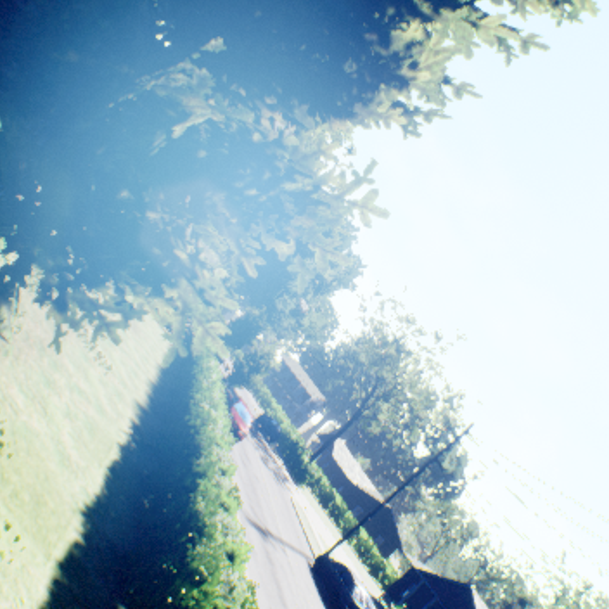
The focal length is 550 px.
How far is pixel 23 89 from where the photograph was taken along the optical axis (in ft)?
28.7

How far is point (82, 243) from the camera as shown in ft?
31.1

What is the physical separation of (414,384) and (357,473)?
17.7m

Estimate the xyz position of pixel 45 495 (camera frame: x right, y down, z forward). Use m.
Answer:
(-4.01, 2.90, 9.41)

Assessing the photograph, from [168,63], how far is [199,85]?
3828mm

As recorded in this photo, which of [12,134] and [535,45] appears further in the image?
[535,45]

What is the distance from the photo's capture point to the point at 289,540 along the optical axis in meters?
29.3

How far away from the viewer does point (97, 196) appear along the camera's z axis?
1220cm

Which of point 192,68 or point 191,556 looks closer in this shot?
point 192,68

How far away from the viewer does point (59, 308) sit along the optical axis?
9.13 meters

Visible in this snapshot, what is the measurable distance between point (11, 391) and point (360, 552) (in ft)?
217

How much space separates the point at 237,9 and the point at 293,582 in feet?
68.6

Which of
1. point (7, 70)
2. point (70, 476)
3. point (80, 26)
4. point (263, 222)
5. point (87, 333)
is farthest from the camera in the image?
point (87, 333)

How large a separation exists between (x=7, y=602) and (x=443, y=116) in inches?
544

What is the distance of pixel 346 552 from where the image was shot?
57805 millimetres

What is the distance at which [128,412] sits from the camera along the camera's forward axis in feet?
55.6

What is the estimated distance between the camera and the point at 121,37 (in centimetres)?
784

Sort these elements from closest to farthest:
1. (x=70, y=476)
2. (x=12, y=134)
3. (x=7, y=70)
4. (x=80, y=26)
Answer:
(x=80, y=26) < (x=12, y=134) < (x=70, y=476) < (x=7, y=70)

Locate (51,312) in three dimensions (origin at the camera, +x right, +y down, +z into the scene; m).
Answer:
(-4.02, 0.05, 9.21)

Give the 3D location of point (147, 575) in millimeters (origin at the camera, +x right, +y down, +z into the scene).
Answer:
(-2378, 4096, 9355)

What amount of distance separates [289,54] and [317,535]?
1472 inches

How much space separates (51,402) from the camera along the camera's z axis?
1201 centimetres

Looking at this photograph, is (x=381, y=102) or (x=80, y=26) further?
(x=381, y=102)
